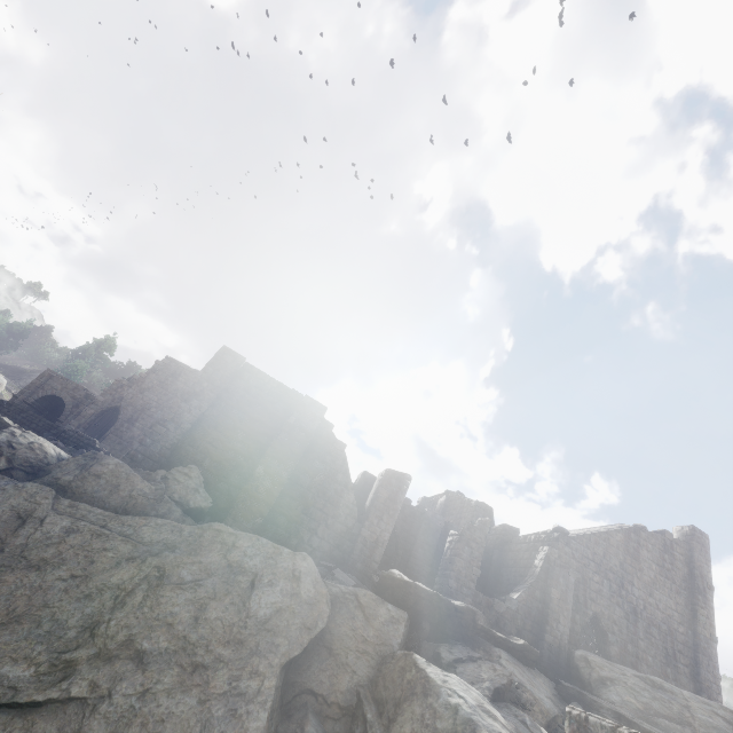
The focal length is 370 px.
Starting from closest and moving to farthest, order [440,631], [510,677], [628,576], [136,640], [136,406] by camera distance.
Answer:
[136,640] → [510,677] → [440,631] → [628,576] → [136,406]

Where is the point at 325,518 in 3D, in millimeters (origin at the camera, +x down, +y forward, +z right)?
(6748, 16297, -1808)

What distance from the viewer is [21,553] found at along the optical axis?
919 cm

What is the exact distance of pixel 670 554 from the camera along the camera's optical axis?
71.7 feet

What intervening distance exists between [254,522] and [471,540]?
10.2 m

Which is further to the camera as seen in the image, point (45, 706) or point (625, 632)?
point (625, 632)

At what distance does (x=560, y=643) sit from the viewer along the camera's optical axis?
17.1m

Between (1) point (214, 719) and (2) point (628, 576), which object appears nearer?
(1) point (214, 719)

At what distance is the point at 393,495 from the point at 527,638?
29.3 feet

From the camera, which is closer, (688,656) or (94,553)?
(94,553)

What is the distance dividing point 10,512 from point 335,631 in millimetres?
9472

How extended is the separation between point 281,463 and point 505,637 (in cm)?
1127

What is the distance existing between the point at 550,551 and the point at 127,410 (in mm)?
31893

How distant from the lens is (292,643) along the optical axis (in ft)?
30.4

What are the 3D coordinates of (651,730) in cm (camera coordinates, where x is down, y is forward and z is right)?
(1196, 1205, 936)

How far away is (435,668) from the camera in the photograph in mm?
9172

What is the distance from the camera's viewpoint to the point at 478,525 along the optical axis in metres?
18.2

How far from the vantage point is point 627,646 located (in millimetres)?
18484

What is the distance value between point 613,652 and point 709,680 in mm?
5787

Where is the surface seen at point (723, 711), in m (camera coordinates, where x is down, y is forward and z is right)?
(13.17, 13.98, 13.61)

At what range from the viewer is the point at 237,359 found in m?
17.9

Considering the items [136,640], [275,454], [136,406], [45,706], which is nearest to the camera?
[45,706]

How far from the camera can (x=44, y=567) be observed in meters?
9.09
